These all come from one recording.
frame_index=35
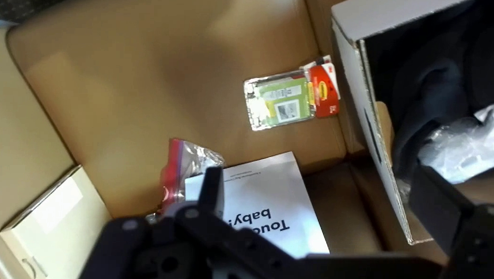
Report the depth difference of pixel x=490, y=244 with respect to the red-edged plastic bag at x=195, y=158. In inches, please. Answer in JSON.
{"answer_in": -24.4}
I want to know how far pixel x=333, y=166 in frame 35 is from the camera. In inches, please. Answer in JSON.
{"answer_in": 30.0}
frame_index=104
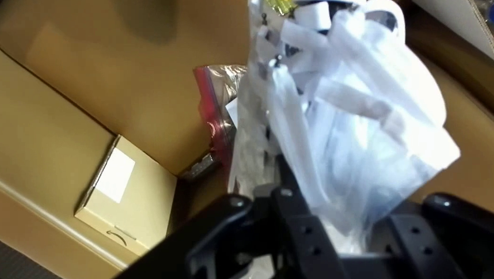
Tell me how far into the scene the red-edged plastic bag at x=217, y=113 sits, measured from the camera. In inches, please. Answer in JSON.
{"answer_in": 27.2}
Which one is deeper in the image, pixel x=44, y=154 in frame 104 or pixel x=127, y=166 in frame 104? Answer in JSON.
{"answer": "pixel x=127, y=166 in frame 104"}
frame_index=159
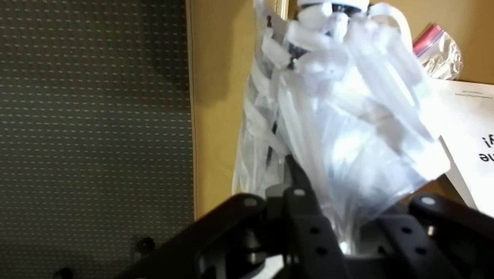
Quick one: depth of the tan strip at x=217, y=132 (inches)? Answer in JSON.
{"answer_in": 16.4}
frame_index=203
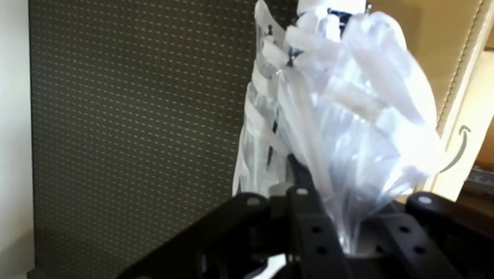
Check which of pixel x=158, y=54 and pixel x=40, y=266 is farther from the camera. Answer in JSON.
{"answer": "pixel x=40, y=266"}
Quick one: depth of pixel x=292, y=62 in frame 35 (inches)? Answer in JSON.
{"answer_in": 26.3}
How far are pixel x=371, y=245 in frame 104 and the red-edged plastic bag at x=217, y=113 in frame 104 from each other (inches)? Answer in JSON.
{"answer_in": 23.0}
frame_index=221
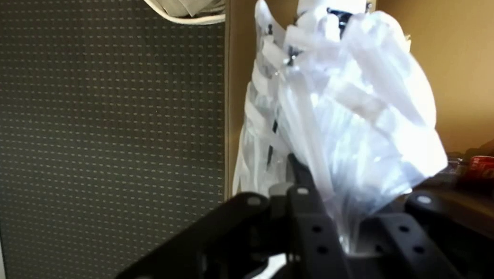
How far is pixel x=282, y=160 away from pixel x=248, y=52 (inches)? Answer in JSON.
{"answer_in": 4.8}
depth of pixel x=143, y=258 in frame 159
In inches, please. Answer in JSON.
{"answer_in": 3.7}
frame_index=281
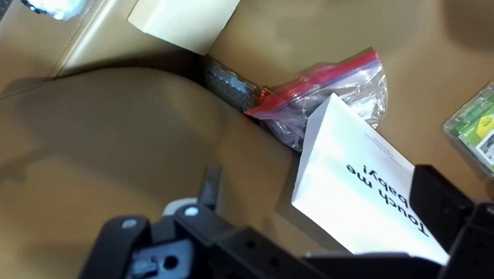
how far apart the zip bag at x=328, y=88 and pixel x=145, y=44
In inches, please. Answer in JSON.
{"answer_in": 11.3}
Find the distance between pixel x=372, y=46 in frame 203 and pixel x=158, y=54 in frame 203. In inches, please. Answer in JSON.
{"answer_in": 41.0}
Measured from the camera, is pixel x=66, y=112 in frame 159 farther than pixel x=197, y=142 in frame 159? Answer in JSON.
{"answer": true}
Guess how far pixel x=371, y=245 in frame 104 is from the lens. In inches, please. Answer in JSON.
{"answer_in": 4.9}
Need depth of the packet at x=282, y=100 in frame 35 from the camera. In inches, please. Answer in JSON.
{"answer_in": 25.7}
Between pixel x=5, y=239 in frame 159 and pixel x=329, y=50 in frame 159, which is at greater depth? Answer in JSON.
{"answer": "pixel x=5, y=239 in frame 159"}
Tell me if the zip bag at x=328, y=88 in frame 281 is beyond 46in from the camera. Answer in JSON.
{"answer": false}
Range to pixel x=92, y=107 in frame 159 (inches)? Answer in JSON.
{"answer_in": 45.3}
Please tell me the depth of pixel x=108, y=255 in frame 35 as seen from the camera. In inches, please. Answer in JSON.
{"answer_in": 3.7}
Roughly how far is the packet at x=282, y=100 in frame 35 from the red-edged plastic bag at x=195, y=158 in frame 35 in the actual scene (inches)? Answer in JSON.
{"answer_in": 8.3}
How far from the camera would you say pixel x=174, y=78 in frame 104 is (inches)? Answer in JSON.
{"answer_in": 26.1}
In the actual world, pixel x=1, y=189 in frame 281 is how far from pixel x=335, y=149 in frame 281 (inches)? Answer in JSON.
{"answer_in": 13.2}
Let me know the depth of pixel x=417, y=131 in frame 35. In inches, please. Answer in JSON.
{"answer_in": 18.5}
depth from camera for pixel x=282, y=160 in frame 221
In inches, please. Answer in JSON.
{"answer_in": 6.2}
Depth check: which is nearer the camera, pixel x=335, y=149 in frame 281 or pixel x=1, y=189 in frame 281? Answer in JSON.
{"answer": "pixel x=1, y=189 in frame 281"}
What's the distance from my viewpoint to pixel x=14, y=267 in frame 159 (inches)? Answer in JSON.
{"answer_in": 57.5}
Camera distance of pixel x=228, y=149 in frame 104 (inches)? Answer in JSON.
{"answer_in": 27.6}
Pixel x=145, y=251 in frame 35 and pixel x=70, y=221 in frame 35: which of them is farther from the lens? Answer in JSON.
{"answer": "pixel x=70, y=221 in frame 35"}
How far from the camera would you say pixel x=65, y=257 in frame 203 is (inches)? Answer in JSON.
{"answer_in": 58.5}
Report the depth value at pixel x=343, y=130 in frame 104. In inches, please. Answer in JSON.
{"answer_in": 5.5}
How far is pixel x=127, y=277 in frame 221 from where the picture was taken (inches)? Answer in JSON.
{"answer_in": 3.4}
